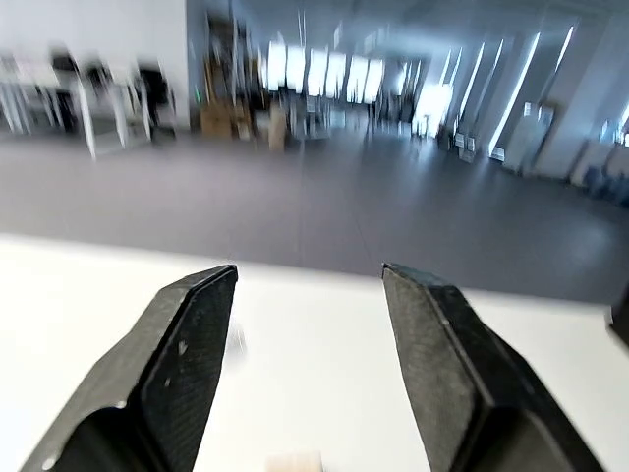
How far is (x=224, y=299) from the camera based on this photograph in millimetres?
88

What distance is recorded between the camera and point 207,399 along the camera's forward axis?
0.249 feet

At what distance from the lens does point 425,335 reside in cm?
6.9

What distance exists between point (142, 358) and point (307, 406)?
0.233 m

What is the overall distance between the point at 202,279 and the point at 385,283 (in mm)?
56

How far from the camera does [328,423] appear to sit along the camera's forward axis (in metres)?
0.250

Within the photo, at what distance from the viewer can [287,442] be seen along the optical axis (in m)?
0.231

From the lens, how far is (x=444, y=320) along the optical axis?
0.063 m

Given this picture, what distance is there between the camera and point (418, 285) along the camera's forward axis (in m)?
0.074

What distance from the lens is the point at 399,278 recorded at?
0.085 metres

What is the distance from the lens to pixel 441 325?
0.205ft

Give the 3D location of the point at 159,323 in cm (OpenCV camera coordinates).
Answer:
(-3.2, 1.5, 6.3)

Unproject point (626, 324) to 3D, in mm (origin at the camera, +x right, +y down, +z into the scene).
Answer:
(426, 95, 397)

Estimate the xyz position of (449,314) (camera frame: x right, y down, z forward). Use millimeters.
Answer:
(30, 13, 65)
